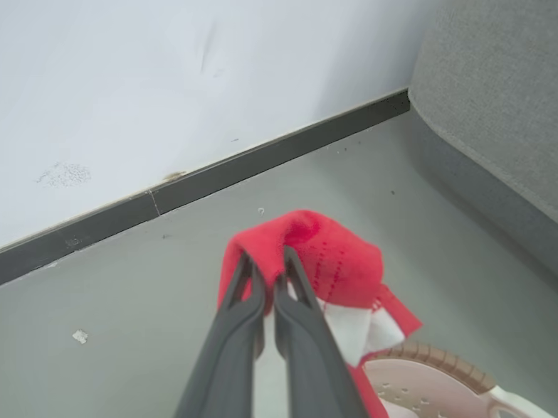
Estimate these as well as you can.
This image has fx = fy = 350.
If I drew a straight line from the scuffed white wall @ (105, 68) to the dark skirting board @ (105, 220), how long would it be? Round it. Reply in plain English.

Roughly 19 centimetres.

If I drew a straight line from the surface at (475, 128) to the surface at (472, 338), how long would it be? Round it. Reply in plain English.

Roughly 22 centimetres.

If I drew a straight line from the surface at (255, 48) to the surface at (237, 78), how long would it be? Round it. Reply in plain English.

Roughly 4 centimetres.

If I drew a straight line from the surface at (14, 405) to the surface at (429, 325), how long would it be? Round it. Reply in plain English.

Roughly 43 centimetres.

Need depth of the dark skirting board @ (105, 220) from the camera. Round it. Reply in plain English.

About 42 centimetres.

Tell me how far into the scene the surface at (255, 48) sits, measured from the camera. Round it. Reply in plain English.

Roughly 37 centimetres.

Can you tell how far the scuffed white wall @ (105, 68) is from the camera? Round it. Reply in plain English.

That's 30 centimetres.

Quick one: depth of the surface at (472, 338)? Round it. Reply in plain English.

The camera is 38 centimetres from the surface at (472, 338).

